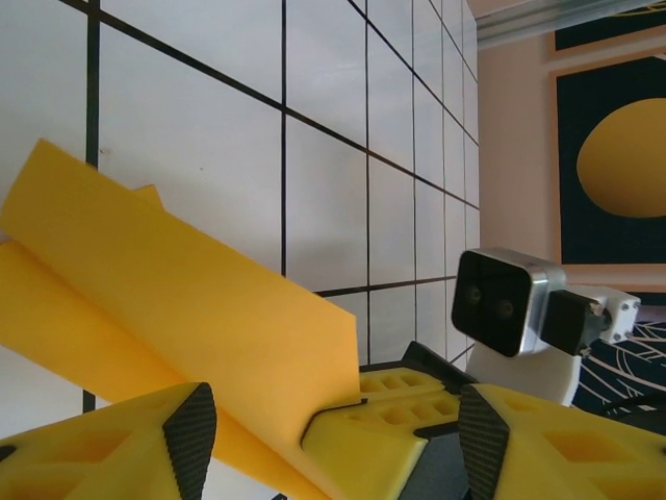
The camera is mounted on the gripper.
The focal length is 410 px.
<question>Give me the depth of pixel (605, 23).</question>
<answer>That's 63.8 cm.</answer>
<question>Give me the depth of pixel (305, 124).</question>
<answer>That's 23.4 cm.</answer>
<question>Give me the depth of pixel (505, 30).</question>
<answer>That's 68.9 cm.</answer>
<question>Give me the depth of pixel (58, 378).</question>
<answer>That's 12.1 cm.</answer>
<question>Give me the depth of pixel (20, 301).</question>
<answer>That's 11.2 cm.</answer>
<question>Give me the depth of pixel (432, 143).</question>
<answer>That's 44.0 cm.</answer>
